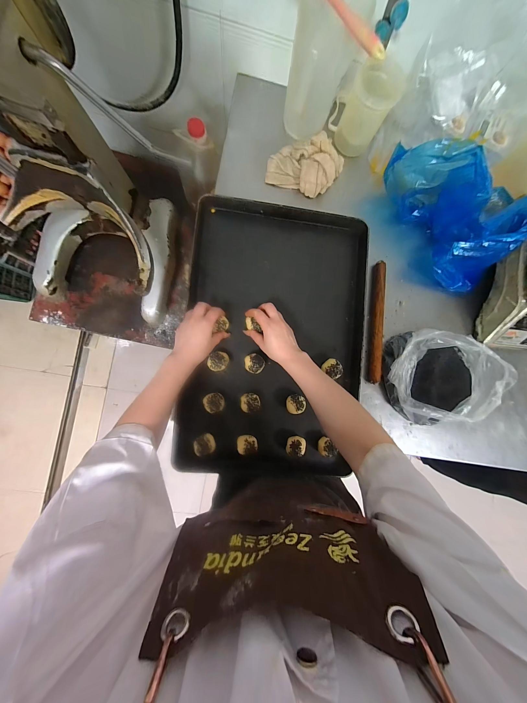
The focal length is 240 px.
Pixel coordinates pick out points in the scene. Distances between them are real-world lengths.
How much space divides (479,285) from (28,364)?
6.571ft

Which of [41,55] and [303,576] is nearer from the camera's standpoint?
[303,576]

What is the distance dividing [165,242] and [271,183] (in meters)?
0.400

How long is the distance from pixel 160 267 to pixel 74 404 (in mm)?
975

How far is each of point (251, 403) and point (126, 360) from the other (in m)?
1.068

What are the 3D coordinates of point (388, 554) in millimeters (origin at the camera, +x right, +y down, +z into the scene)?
(118, 192, 224)

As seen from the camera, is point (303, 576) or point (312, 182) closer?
point (303, 576)

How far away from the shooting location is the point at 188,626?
0.621ft

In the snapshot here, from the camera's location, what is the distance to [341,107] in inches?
21.26

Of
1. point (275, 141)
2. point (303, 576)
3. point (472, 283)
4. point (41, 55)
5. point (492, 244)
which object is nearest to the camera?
point (303, 576)

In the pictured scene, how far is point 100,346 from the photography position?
1.231 m

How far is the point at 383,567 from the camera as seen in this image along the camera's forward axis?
212mm

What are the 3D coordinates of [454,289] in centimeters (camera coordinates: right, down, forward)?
(47.7, -15.5, 59.2)

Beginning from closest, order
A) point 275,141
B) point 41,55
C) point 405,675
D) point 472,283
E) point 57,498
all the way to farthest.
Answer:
point 405,675 < point 57,498 < point 41,55 < point 472,283 < point 275,141

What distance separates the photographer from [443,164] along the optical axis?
18.88 inches

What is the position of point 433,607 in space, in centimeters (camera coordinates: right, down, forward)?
(12.7, 19.1, 17.7)

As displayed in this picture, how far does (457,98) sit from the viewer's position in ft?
1.477

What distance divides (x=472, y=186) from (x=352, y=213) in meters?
0.259

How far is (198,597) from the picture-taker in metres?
0.208

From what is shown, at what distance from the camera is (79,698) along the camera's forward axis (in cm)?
15.2

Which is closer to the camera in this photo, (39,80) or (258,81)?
(39,80)

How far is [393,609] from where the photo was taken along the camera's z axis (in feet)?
0.588

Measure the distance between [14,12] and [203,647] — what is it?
802 mm
